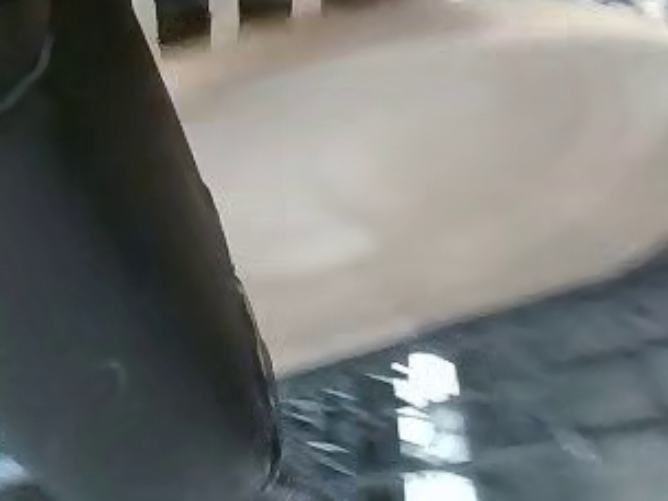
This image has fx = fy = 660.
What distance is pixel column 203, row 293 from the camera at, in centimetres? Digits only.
8.0

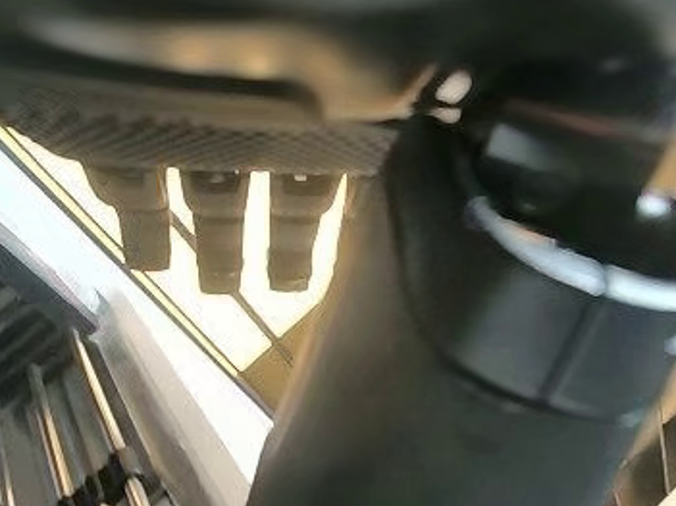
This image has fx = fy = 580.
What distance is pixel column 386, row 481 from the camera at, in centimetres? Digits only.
6.1

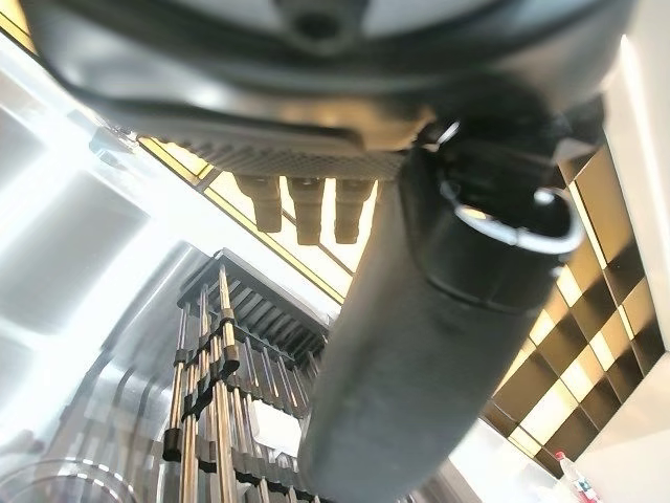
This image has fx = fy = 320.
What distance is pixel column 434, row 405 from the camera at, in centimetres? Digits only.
6.5

